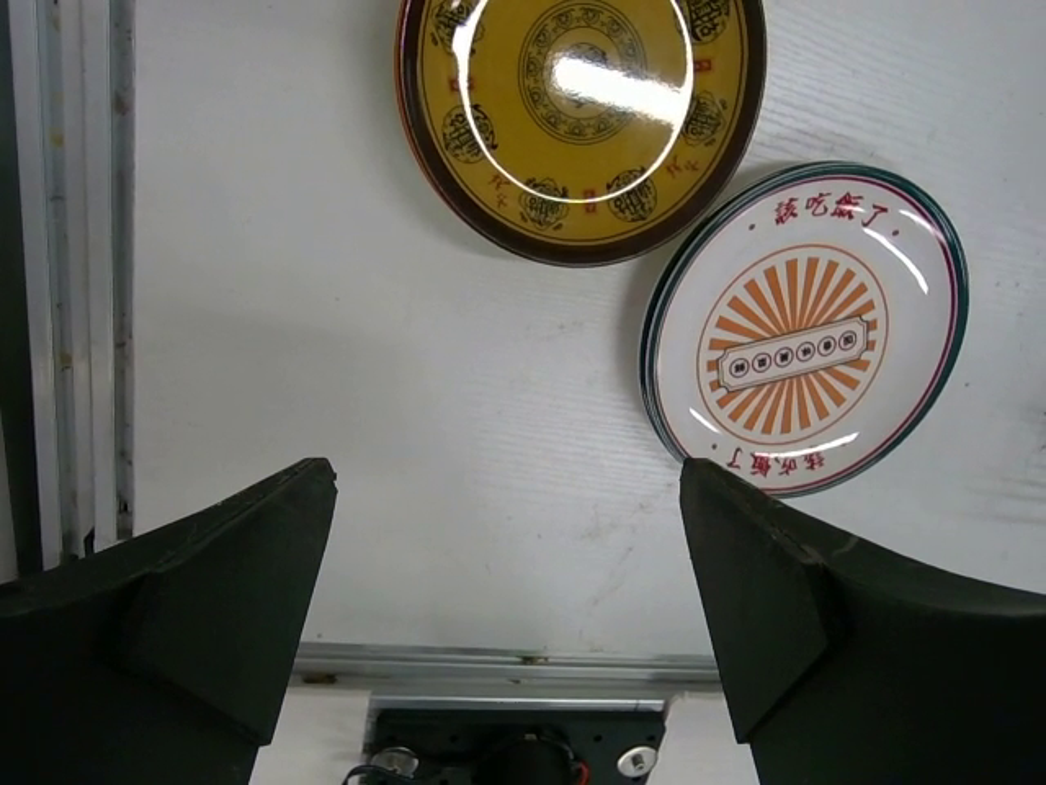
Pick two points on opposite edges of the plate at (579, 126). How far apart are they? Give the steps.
True size ≈ 14.5 cm
Edge pixels: (407, 133), (750, 133)
Size in pixels = 750 − 407 = 343 px
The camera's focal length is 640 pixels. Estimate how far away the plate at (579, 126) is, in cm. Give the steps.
Depth = focal length × true size ÷ size in pixels = 640 × 14.5 ÷ 343 = 27.1 cm
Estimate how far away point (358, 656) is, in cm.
38.2
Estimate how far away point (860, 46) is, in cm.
29.9
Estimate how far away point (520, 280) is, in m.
0.312
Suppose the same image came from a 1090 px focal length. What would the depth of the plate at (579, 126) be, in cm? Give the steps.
Depth = focal length × true size ÷ size in pixels = 1090 × 14.5 ÷ 343 = 46.1 cm
